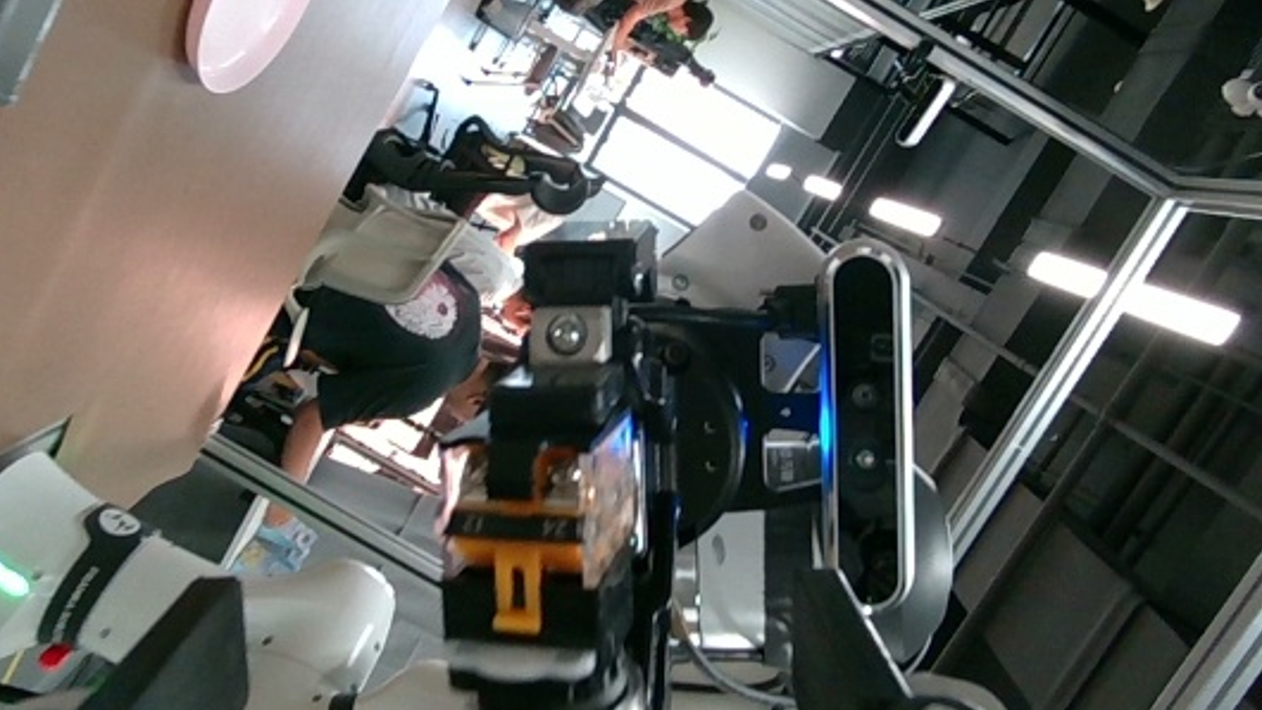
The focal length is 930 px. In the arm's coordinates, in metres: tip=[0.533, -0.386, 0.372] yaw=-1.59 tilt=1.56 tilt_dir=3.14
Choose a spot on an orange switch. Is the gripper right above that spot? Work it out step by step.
Orange switch: pixel (541, 558)
Going straight down, the gripper lands at: (525, 588)
Error right in the image ≈ 0.004 m
Error up in the image ≈ -0.004 m
Image right, in the arm's axes = (cos(yaw), sin(yaw)) = (cos(-1.59), sin(-1.59)) = (-0.019, -1.000)
Image up, in the arm's axes = (-sin(yaw), cos(yaw)) = (1.000, -0.019)
Move = error right × image right + error up × image up = 0.004 × (-0.019, -1.000) + (-0.004) × (1.000, -0.019) = (-0.004, -0.004) m
New position = tip + move = (0.533, -0.386) + (-0.004, -0.004) = (0.529, -0.390) m
Distance to move = √((-0.004)² + (-0.004)²) = 0.006 m
Lined up (within 0.02 m)? 0.006 < 0.02, so yes
